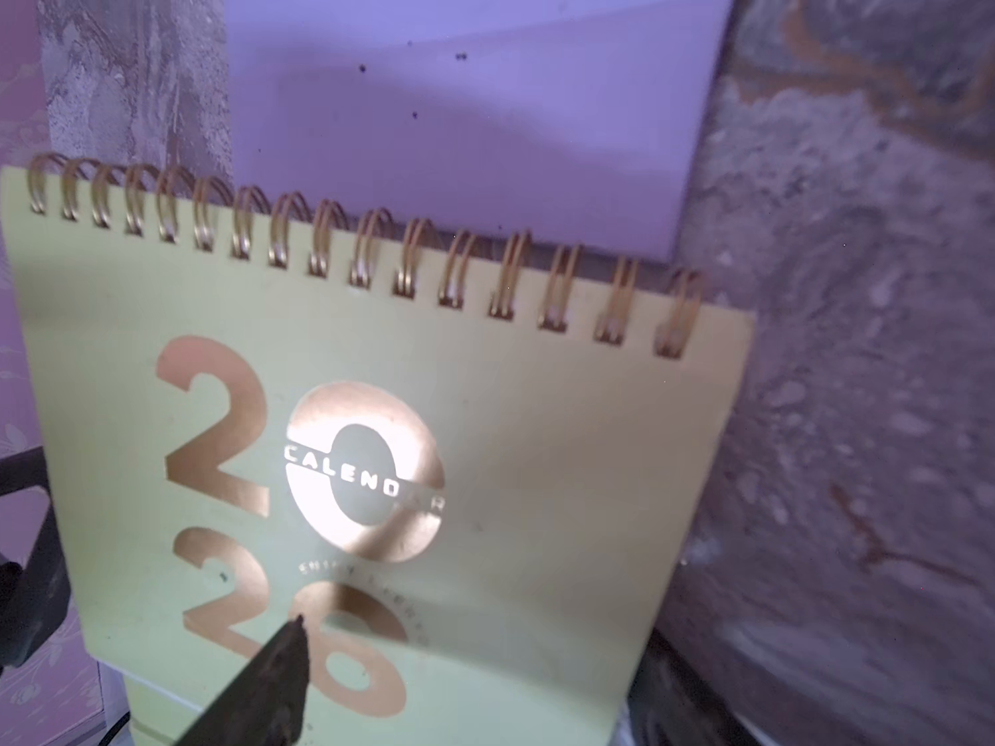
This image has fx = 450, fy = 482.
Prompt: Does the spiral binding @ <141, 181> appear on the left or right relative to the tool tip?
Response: left

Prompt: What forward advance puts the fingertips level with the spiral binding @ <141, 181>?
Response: 3.7 cm

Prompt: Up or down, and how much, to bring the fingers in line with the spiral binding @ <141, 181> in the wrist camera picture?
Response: up by 8.3 cm

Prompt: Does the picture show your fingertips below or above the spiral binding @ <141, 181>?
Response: below

